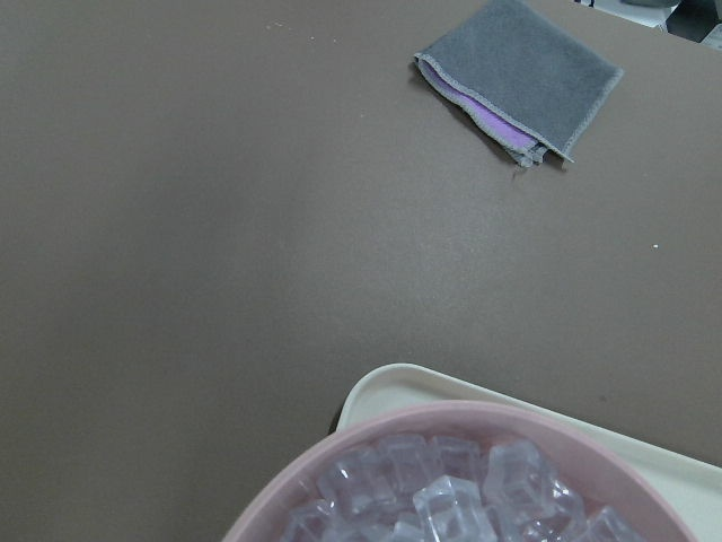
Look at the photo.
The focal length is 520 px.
Operator: How much farther into the scene does the point at <216, 416> lie than the ice at pixel <451, 496> in cm?
Robot: about 7.9 cm
Operator: What distance separates the ice at pixel <451, 496> from the point at <47, 19> in cm?
Robot: about 40.3 cm
Operator: Estimate the extra distance from the camera to the point at <47, 19> compared with the point at <390, 464>. (Unit: cm)
Robot: about 15.8 cm
